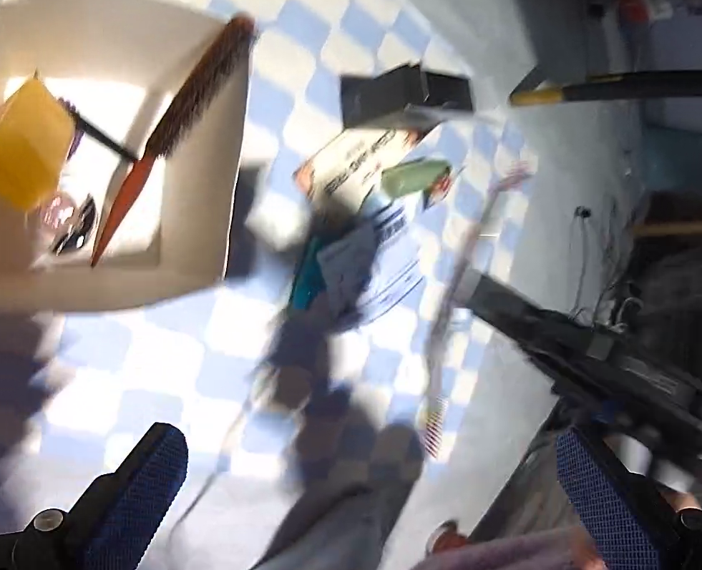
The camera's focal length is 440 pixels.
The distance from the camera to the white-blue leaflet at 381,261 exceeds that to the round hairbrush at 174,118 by 22.3 cm.
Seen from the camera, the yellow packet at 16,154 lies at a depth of 18.0 cm.
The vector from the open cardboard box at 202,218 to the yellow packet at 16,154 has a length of 12.1 cm.
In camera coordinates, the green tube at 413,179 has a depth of 45.2 cm.
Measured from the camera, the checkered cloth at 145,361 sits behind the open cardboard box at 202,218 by 7.7 cm.
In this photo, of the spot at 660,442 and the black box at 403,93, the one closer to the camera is the spot at 660,442.
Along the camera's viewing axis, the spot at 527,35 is 61.9 cm out.
